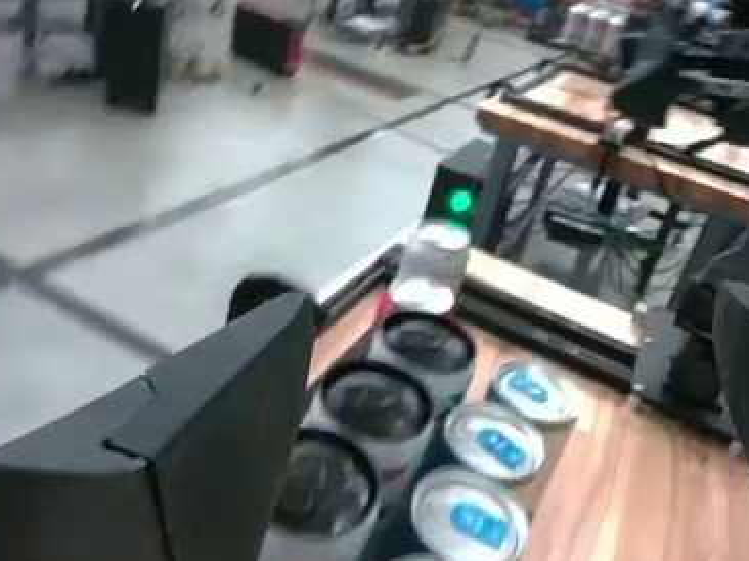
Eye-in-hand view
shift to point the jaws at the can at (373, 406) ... 4 cm to the left, 13 cm down.
